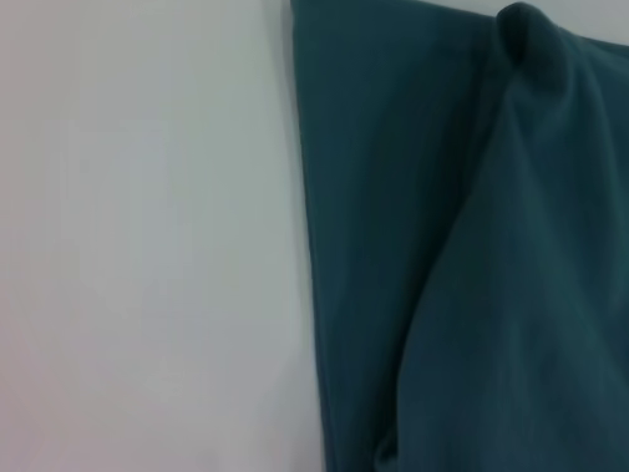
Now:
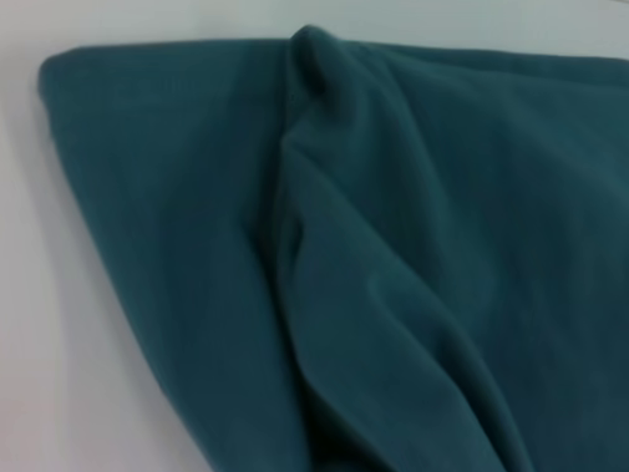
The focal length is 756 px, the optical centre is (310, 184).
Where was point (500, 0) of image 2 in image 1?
out of view
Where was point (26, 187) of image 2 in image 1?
[281, 71]
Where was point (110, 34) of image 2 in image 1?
out of view
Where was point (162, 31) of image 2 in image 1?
out of view
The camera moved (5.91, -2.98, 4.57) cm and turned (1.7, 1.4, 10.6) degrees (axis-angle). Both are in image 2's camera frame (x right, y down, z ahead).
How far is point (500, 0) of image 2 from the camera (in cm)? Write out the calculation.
Match in image 1: out of view, so can't triangulate
Depth by eye: about 34.6 cm
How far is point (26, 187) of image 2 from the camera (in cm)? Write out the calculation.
Match in image 1: (281, 71)
Lens distortion: small
Corrected for the turn = (281, 71) rotated by (-1.7, -1.4, -10.6) degrees = (245, 102)
Shift in x = 245 - 26 = 219 px
Pixels from centre = 245 - 310 = -65 px
Depth = (focal length * move right - pixels from centre * move ahead) / shift = (756 * 5.91 - (-65) * 4.57) / 219 = (4467.96 - (-297.05)) / 219 = 4765.01 / 219 = 21.8 cm
